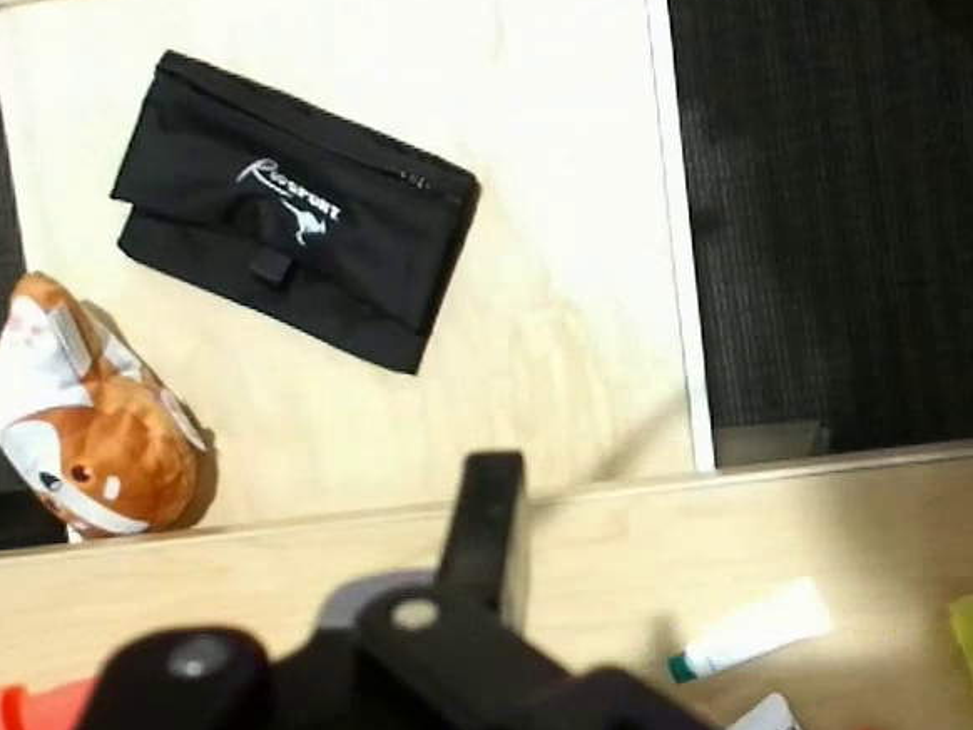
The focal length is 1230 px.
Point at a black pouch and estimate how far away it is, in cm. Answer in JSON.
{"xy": [298, 214], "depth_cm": 58.3}
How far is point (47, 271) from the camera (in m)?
0.63
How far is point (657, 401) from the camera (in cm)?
58.3
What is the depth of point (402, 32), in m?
0.58
